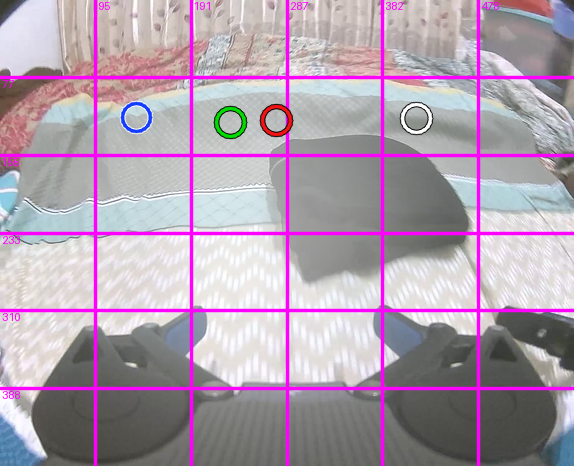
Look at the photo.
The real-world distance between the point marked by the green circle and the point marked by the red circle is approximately 0.089 m.
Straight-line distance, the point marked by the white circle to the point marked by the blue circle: 0.598 m.
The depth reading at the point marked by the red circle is 0.467 m.
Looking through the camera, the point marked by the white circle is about 0.458 m away.
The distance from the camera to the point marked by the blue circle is 0.464 m.
